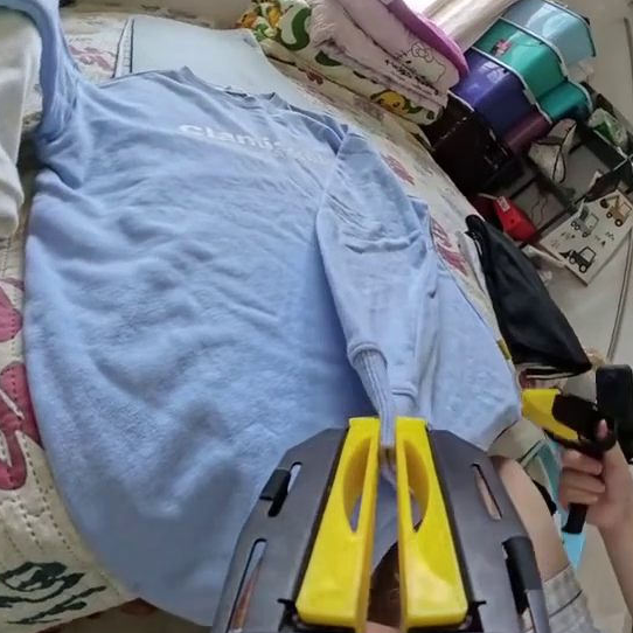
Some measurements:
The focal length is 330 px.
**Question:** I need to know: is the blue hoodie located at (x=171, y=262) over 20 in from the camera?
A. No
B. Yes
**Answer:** A. No

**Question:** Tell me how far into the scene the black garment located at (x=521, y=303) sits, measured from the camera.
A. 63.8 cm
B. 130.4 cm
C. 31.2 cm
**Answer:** A. 63.8 cm

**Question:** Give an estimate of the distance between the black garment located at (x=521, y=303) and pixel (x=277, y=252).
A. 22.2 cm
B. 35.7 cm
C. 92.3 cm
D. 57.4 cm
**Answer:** D. 57.4 cm

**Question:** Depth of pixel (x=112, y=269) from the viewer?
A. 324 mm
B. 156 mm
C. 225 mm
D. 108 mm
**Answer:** C. 225 mm

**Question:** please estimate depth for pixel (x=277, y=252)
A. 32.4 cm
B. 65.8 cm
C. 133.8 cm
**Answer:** A. 32.4 cm

